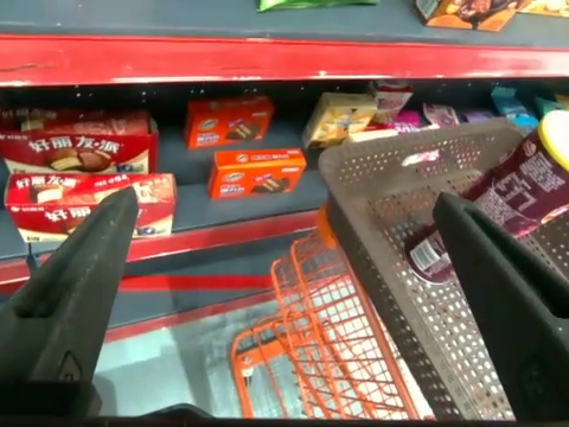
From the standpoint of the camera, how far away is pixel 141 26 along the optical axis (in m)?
0.336

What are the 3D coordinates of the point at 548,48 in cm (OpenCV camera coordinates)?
(35.7, -22.5, 55.2)

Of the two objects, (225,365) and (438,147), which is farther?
(225,365)

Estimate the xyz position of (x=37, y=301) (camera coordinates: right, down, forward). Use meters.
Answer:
(-0.050, 0.018, 0.076)

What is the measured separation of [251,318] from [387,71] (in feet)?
2.996

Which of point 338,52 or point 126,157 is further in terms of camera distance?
point 126,157

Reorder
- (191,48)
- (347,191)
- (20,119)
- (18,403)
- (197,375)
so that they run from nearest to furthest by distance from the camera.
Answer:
1. (18,403)
2. (191,48)
3. (347,191)
4. (20,119)
5. (197,375)

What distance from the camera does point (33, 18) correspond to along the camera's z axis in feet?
0.991

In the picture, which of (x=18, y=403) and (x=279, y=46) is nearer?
(x=18, y=403)

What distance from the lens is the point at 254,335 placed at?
113.0 centimetres

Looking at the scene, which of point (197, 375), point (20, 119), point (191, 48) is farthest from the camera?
point (197, 375)

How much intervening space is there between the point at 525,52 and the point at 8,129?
76.0 cm

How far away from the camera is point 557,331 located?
77 mm

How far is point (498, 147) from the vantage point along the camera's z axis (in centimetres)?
56.3

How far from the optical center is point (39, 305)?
7.5 cm

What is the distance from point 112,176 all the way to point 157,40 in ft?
1.061

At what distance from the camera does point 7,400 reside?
5.8cm

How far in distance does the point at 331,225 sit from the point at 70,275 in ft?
1.304

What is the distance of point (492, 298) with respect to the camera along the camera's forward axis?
3.81 inches

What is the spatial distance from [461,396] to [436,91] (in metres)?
0.893

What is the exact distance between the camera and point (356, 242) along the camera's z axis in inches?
16.30

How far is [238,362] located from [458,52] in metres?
0.894

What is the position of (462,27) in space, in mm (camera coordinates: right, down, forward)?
(222, -232, 500)
